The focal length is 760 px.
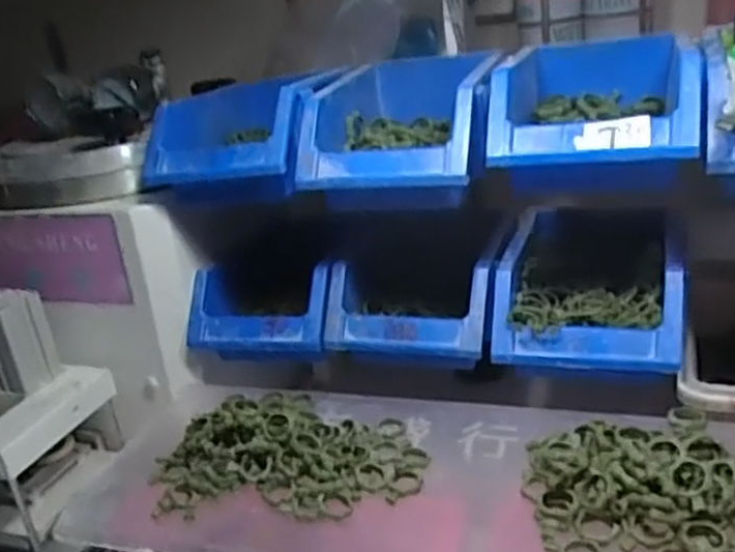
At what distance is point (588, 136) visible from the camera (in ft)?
1.533

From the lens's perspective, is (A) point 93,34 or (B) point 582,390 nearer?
(B) point 582,390

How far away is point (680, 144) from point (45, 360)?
19.72 inches

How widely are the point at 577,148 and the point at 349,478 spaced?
242 millimetres

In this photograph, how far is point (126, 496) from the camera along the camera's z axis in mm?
479

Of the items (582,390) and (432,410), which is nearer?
(432,410)

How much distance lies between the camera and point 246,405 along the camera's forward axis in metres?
0.496

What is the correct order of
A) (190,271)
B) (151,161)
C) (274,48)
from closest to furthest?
(151,161)
(190,271)
(274,48)

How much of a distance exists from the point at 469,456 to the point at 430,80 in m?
0.336

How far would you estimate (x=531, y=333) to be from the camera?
20.72 inches

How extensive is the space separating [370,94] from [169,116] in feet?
0.571

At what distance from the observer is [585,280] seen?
56.1 centimetres

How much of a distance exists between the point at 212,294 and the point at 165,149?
0.128 m

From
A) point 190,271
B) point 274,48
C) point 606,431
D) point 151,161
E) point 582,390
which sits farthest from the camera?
point 274,48

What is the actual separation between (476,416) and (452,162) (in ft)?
0.557

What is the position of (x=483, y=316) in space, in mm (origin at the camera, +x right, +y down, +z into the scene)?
(82, 29, 540)

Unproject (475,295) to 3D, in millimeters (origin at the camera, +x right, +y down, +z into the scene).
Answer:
(77, 14, 547)

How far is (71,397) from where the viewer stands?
0.595m

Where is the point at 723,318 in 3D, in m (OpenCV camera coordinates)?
(0.286, 0.035, 0.626)

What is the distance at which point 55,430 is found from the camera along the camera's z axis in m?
0.574

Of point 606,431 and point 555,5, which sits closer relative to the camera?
point 606,431

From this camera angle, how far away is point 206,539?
44.0 centimetres

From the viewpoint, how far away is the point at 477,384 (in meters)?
0.778
